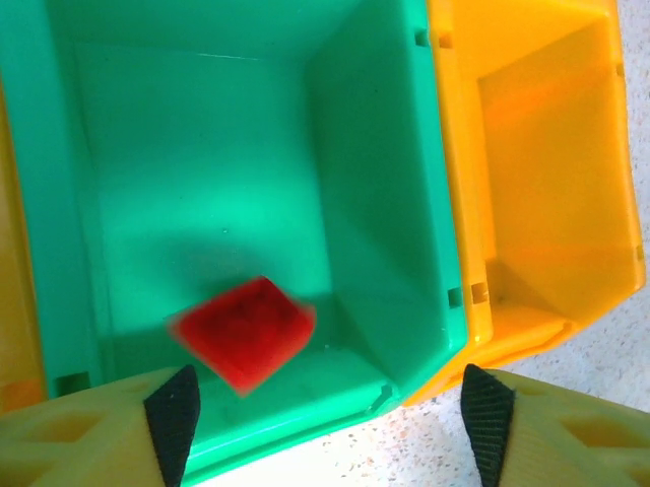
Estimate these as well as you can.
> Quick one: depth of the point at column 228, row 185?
17.6 centimetres
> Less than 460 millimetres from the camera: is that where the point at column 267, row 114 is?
Yes
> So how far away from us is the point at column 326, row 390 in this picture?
15.6 centimetres
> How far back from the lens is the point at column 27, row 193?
8.2 centimetres
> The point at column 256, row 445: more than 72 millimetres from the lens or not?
Yes
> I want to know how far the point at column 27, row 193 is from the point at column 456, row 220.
11.9 centimetres
